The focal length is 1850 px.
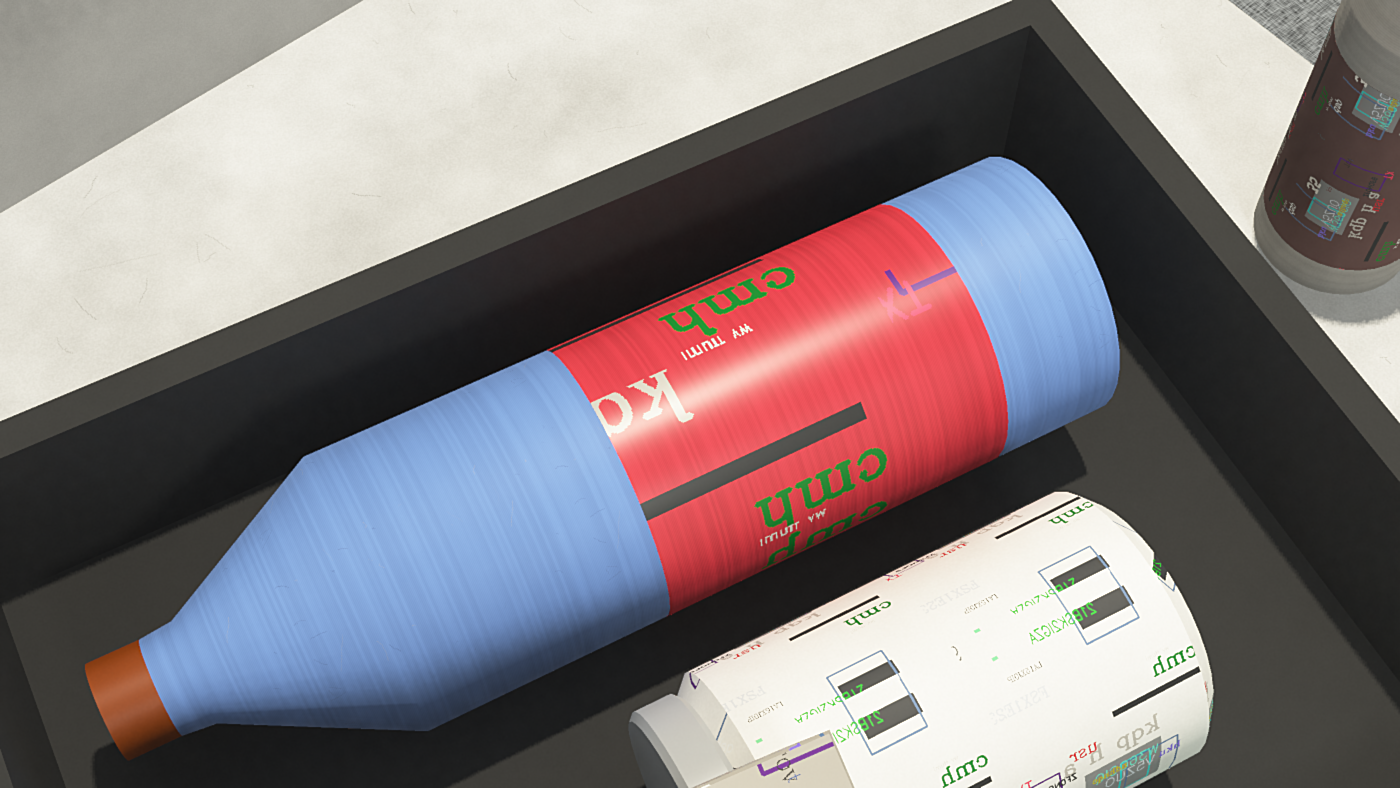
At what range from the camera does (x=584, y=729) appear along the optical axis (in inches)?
22.21

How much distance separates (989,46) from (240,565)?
0.292m

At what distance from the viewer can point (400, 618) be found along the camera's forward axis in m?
0.499

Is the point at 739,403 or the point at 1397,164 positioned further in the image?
the point at 1397,164

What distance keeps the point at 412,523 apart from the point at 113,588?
0.142 m

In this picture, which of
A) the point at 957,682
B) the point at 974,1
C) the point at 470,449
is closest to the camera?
the point at 957,682

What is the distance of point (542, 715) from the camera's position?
1.859 feet

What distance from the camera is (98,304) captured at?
64.9 cm

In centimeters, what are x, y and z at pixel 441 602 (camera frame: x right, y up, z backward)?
(-7.0, -5.7, -50.2)

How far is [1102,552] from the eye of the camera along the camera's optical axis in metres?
0.501

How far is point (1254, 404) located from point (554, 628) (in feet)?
0.762

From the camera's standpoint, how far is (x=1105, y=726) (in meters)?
0.489

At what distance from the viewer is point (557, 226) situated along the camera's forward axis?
57.3 cm

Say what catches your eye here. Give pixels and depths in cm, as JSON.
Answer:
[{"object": "bottle", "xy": [636, 469], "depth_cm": 51.5}]

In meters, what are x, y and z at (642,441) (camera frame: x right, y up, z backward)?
(-0.016, -0.013, -0.517)

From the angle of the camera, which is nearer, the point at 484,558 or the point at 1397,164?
the point at 484,558

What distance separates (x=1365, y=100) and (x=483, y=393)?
284 mm

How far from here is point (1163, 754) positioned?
19.82 inches
